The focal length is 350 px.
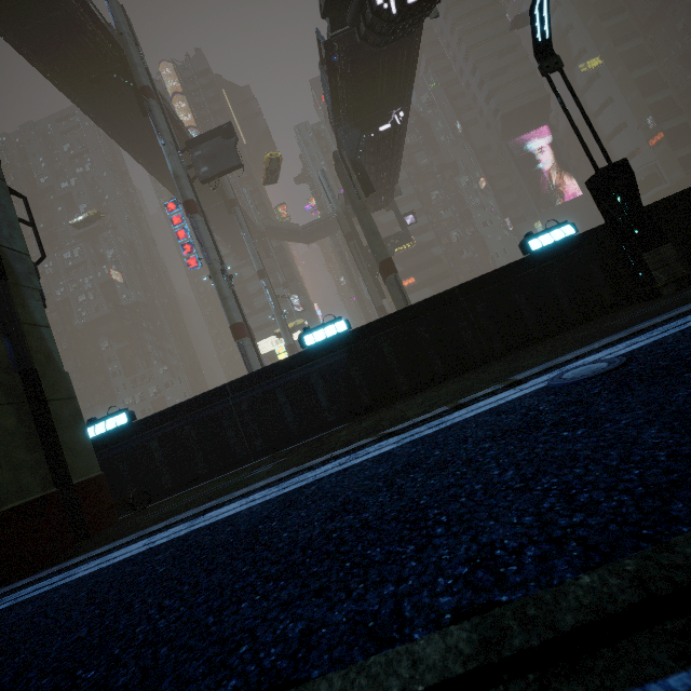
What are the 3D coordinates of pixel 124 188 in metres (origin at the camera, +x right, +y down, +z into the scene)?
(-48.85, -34.76, 76.44)

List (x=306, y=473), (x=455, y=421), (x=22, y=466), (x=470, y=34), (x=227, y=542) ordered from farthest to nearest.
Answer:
(x=470, y=34), (x=22, y=466), (x=306, y=473), (x=455, y=421), (x=227, y=542)

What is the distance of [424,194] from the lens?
6241cm

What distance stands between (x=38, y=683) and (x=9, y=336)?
293 inches

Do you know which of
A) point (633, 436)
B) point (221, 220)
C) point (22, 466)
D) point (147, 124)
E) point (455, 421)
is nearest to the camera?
point (633, 436)

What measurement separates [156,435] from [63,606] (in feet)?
18.1

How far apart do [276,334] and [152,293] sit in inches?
1460

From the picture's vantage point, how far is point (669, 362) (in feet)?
9.46

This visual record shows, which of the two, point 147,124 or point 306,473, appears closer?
point 306,473

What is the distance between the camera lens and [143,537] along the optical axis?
4844 millimetres

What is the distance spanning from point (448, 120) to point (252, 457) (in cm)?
7552

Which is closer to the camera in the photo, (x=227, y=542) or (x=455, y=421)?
(x=227, y=542)

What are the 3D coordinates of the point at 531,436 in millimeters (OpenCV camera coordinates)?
(1357, 665, 2518)

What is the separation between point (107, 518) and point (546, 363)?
8.95 m

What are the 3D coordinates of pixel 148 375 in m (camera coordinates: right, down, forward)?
(-38.35, 5.78, 67.25)

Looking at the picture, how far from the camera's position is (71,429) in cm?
736

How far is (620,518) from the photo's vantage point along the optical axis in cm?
132

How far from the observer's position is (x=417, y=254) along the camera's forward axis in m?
60.5

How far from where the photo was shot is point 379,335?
8.14 metres

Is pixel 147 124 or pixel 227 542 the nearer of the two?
pixel 227 542

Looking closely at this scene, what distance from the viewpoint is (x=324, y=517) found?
2633mm

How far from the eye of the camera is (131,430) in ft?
27.9

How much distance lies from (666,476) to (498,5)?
8945 cm
